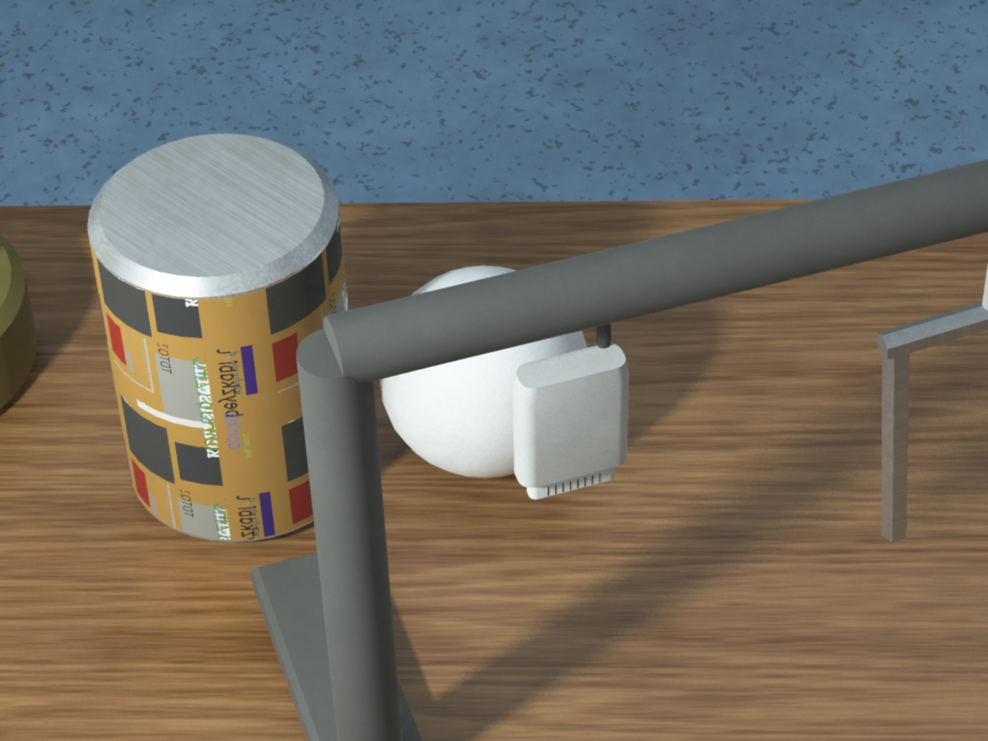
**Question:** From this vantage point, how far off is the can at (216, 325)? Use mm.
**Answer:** 751

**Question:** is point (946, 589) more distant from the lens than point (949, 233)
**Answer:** yes

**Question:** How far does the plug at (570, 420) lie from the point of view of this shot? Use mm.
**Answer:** 666

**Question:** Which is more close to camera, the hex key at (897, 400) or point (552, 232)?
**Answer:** hex key at (897, 400)

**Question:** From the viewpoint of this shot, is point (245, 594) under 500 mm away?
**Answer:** no

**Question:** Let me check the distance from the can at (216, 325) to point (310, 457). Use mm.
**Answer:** 107

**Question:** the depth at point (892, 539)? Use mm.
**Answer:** 751

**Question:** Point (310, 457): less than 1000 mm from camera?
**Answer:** yes

